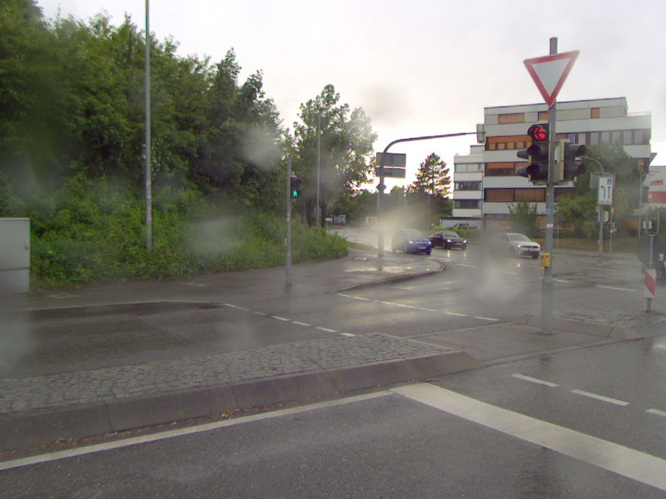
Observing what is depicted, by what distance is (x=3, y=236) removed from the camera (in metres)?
11.3

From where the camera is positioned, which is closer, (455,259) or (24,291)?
(24,291)

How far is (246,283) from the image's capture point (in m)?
14.1

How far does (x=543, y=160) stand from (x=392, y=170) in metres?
21.5

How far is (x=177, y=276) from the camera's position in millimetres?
15639

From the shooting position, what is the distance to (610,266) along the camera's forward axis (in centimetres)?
1047

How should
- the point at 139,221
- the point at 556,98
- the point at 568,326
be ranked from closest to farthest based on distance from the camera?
the point at 556,98
the point at 568,326
the point at 139,221

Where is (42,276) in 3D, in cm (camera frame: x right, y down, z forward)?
(-630, 56, 1241)

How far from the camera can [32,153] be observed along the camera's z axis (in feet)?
50.8

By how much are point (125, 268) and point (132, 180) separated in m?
5.61

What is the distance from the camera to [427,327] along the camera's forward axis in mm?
8600

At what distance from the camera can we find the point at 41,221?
1394cm

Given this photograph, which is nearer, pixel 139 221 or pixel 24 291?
pixel 24 291

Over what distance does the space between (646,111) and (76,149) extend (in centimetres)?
6515

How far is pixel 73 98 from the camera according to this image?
615 inches

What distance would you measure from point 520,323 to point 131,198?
42.7 feet

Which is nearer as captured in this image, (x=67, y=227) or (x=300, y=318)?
(x=300, y=318)

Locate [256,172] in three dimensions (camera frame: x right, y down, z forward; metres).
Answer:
(-3.53, -3.46, 26.25)

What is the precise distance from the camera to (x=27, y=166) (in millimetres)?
16332

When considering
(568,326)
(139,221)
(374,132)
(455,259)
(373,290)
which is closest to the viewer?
(568,326)

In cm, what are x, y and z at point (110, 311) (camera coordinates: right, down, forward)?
(-380, 103, 982)

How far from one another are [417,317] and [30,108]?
11205 millimetres

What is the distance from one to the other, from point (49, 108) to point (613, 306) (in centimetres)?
1372
